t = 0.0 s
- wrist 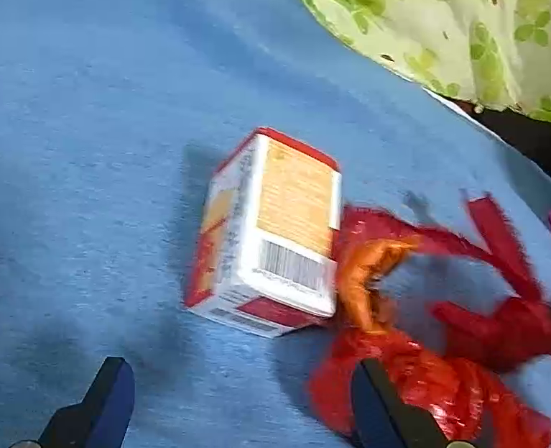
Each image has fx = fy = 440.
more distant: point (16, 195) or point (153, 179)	point (153, 179)
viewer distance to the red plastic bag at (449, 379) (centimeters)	17
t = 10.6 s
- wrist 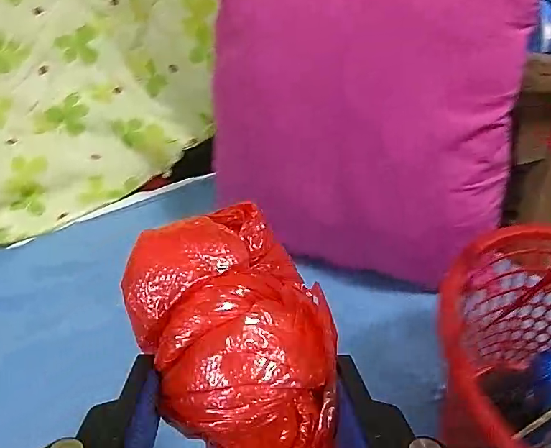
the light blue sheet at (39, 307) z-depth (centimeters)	50
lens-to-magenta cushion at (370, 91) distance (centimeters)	39
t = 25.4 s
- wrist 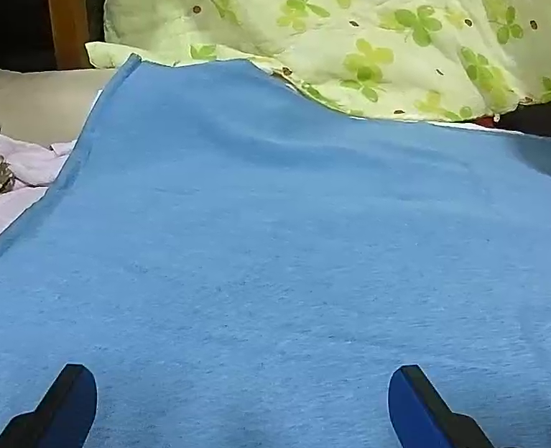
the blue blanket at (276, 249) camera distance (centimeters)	38
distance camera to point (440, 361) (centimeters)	28
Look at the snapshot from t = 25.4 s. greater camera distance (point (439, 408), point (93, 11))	point (93, 11)
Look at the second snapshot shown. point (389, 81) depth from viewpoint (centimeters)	38
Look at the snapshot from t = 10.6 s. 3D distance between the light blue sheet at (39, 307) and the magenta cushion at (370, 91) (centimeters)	46
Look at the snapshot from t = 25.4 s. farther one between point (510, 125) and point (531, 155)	point (510, 125)
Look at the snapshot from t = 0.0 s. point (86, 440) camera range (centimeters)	7
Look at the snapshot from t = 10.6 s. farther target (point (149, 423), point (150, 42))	point (150, 42)
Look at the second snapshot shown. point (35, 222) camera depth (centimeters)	75
